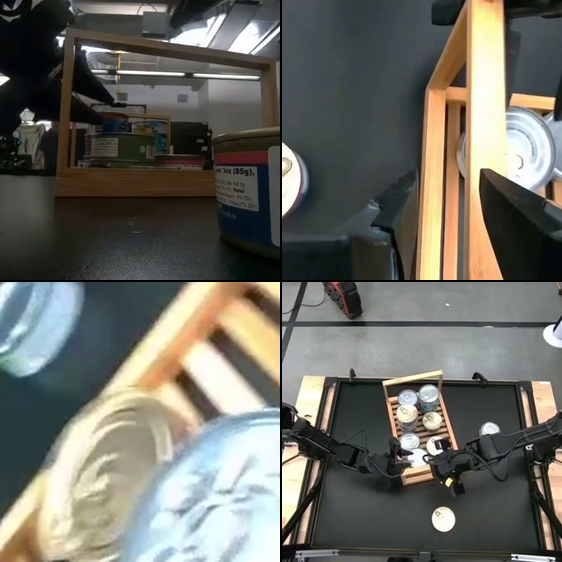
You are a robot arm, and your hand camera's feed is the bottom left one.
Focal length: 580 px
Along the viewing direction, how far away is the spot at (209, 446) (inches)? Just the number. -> 6.4
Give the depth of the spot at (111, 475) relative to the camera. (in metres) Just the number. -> 0.234
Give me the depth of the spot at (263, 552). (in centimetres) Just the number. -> 13.6
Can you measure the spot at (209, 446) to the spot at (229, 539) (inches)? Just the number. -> 1.1
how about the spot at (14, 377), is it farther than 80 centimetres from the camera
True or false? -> false
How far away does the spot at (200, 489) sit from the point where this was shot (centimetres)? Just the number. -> 15.8
